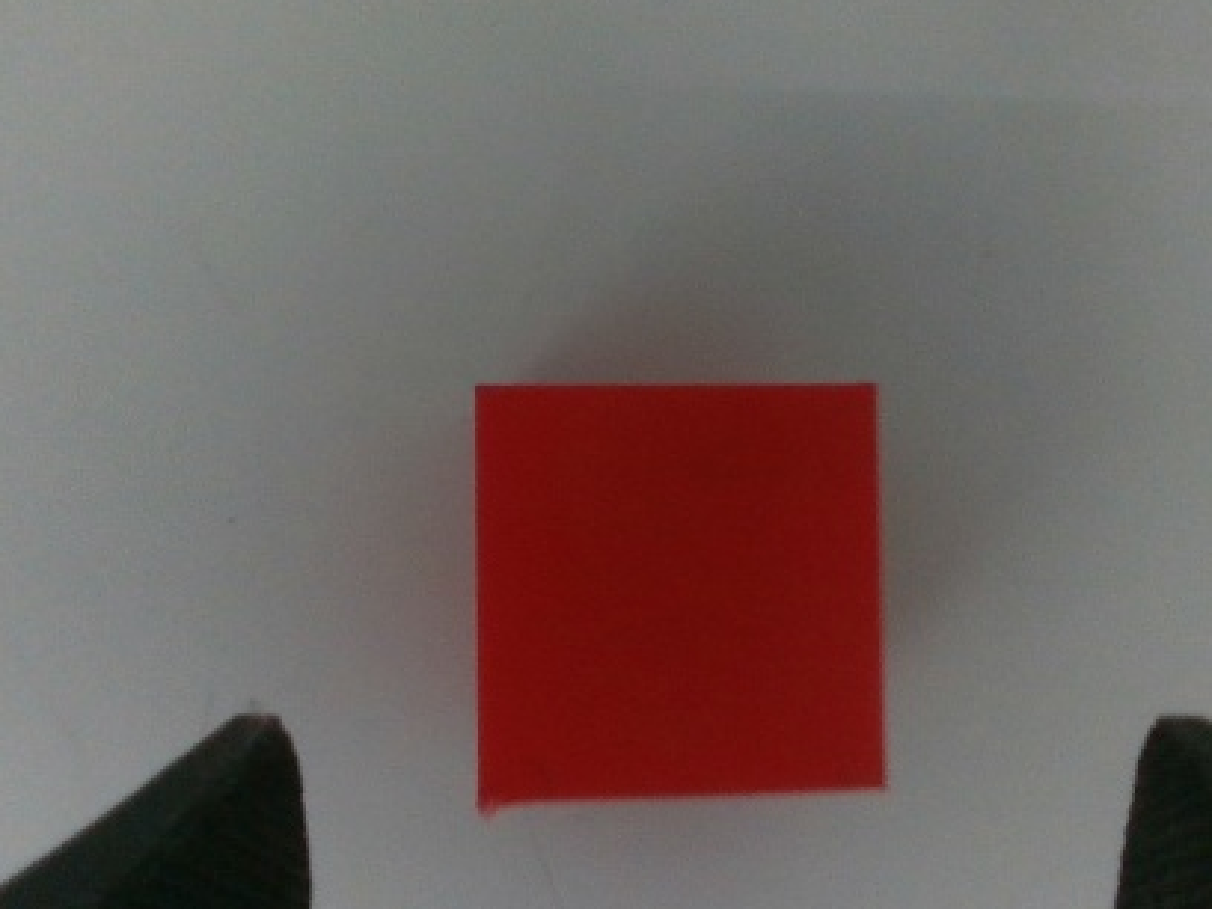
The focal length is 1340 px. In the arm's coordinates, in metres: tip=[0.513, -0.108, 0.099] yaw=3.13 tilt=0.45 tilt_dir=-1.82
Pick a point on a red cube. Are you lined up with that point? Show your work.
Red cube: at (678, 592)
Going straight down, the gripper lands at: (658, 784)
Offset right in the picture ≈ 0.002 m
Offset up in the picture ≈ 0.021 m
Picture right, in the arm's axes = (cos(yaw), sin(yaw)) = (cos(3.13), sin(3.13)) = (-1.000, 0.012)
Picture up, in the arm's axes = (-sin(yaw), cos(yaw)) = (-0.012, -1.000)
Move = offset right × picture right + offset up × picture up = 0.002 × (-1.000, 0.012) + 0.021 × (-0.012, -1.000) = (-0.002, -0.021) m
Goal = tip + move = (0.513, -0.108) + (-0.002, -0.021) = (0.511, -0.129) m
Distance to move = √((-0.002)² + (-0.021)²) = 0.021 m
Lined up (within 0.02 m)? 0.021 ≥ 0.02, so no
